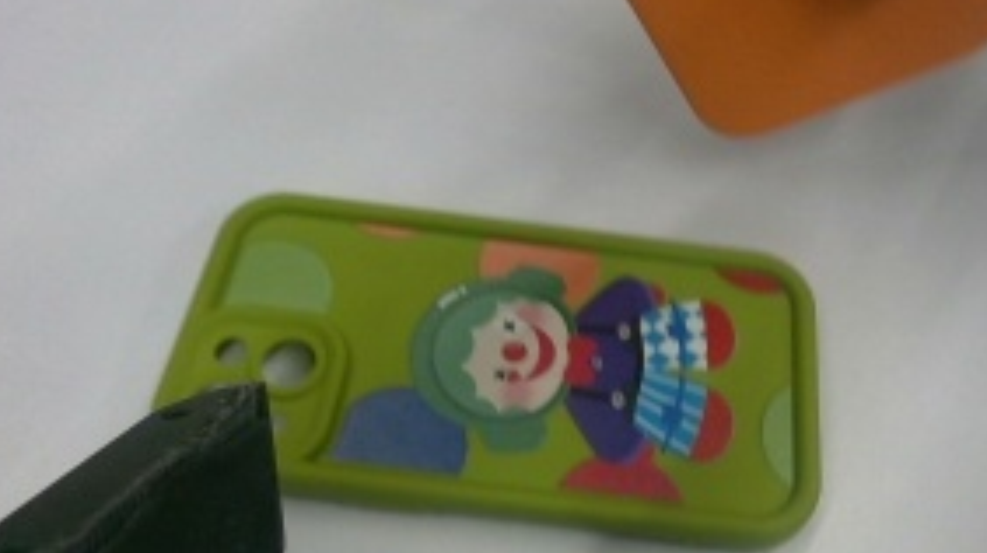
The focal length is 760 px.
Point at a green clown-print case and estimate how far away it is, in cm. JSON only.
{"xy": [523, 369], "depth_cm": 17.9}
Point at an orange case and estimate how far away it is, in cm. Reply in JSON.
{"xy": [778, 40], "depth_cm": 16.9}
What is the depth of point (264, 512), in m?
0.08
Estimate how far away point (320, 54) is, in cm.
23.3
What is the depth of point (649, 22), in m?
0.17
